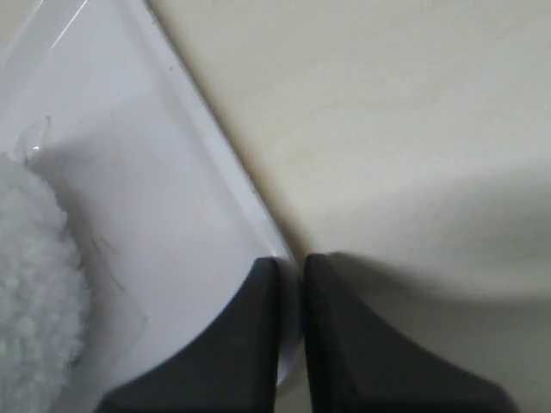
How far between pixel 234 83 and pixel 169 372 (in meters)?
0.104

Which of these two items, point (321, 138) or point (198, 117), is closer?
point (321, 138)

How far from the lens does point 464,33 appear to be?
0.356ft

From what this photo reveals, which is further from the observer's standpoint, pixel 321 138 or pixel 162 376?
pixel 321 138

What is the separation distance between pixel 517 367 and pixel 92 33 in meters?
0.188

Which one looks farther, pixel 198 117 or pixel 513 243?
pixel 198 117

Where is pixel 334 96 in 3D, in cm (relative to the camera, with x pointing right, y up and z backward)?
(1.8, 2.7, -12.5)

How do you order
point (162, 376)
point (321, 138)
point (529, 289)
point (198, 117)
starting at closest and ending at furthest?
point (162, 376), point (529, 289), point (321, 138), point (198, 117)

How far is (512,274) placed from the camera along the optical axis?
3.95 inches

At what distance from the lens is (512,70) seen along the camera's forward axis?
0.338 ft

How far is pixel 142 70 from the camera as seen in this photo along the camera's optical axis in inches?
6.51

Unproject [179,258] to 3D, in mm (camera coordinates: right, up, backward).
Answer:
(-34, -25, -152)

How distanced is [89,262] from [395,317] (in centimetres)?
12.1

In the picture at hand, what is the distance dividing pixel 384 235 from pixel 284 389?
56 mm

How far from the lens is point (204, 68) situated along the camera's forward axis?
152mm

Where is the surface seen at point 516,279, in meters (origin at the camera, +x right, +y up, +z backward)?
(0.056, -0.021, -0.100)

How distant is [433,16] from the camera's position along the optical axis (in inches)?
4.42

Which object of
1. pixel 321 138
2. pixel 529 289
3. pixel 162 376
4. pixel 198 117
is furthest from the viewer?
pixel 198 117

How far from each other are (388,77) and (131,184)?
0.104 metres

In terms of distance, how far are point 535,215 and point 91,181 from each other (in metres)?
0.156

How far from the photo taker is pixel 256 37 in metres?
0.141

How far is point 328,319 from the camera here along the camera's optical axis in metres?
0.082

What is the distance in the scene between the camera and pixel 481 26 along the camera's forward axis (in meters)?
0.107
